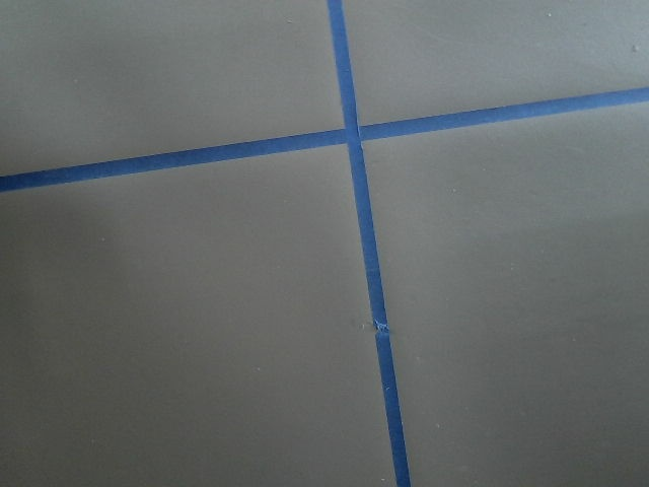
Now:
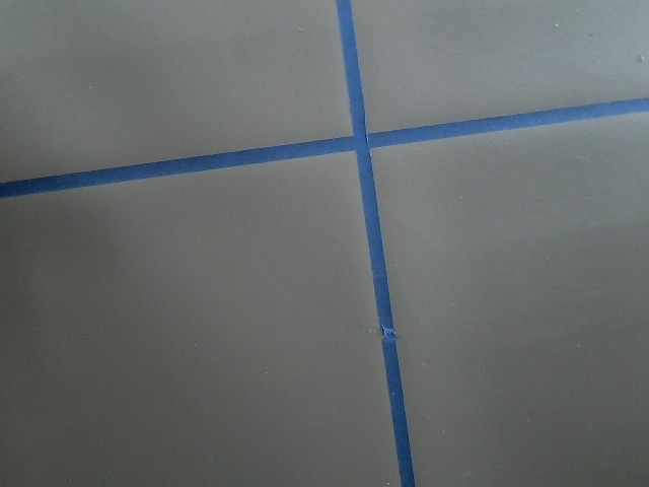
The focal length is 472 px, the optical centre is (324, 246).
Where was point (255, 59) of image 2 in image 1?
[244, 51]
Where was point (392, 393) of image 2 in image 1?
[386, 388]
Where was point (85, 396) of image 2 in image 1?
[75, 394]
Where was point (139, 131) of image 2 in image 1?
[127, 125]
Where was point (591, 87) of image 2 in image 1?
[585, 78]
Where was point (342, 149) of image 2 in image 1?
[333, 142]
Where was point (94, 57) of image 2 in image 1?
[81, 50]
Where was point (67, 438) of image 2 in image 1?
[57, 437]
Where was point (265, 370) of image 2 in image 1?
[257, 366]
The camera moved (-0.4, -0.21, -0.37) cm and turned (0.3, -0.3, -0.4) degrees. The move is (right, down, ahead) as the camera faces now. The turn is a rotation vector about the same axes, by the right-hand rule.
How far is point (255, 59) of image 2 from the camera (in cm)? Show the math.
Match in image 1: (244, 51)
Lens distortion: small
Corrected for the turn = (244, 51) rotated by (-0.3, 0.3, 0.4) degrees = (248, 54)
Disparity in x = 248 - 255 = -7 px, too small to triangulate
Estimated depth ≈ 32.0 cm
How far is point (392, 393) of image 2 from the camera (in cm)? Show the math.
Match in image 1: (386, 388)
Lens distortion: small
Corrected for the turn = (386, 388) rotated by (-0.3, 0.3, 0.4) degrees = (388, 391)
Disparity in x = 388 - 392 = -4 px, too small to triangulate
Estimated depth ≈ 33.5 cm
